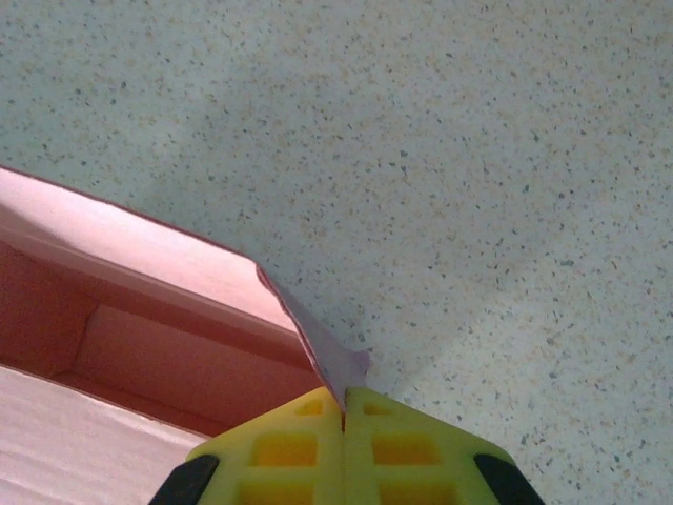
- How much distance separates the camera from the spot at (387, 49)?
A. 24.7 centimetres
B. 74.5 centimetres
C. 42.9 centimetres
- A
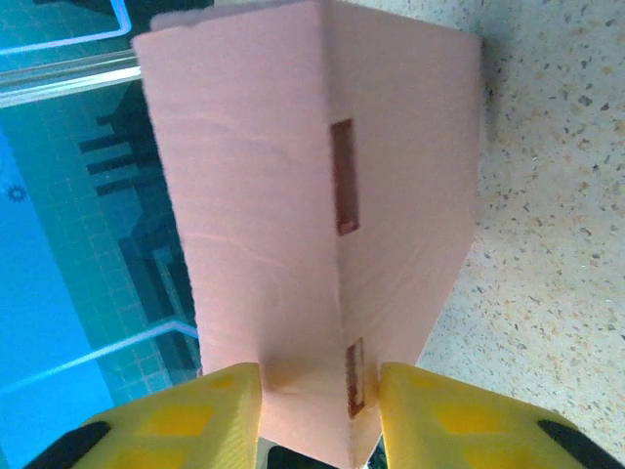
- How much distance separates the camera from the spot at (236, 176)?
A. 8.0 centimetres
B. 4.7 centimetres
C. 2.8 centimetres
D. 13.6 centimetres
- A
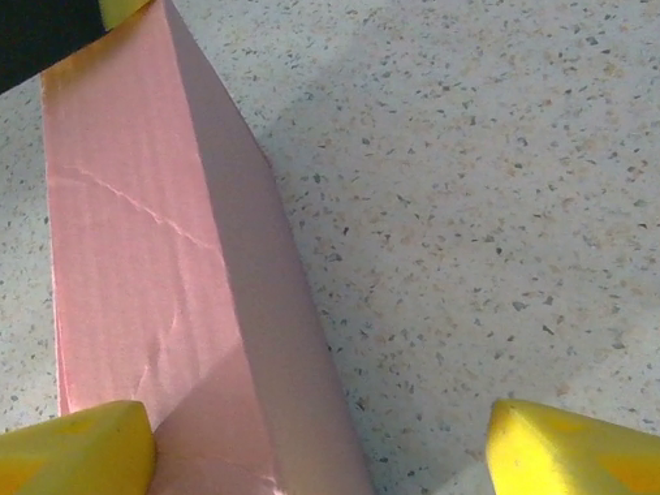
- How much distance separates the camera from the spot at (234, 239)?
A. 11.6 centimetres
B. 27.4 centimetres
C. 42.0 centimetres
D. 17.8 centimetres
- A
